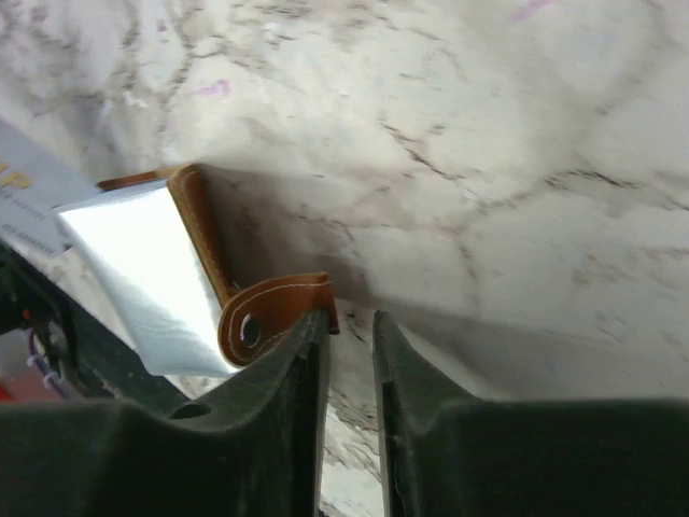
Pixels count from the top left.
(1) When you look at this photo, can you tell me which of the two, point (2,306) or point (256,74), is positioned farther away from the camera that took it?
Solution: point (2,306)
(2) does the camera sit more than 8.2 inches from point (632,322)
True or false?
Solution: false
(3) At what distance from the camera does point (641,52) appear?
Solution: about 3.5 inches
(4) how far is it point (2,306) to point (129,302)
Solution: about 11.2 inches
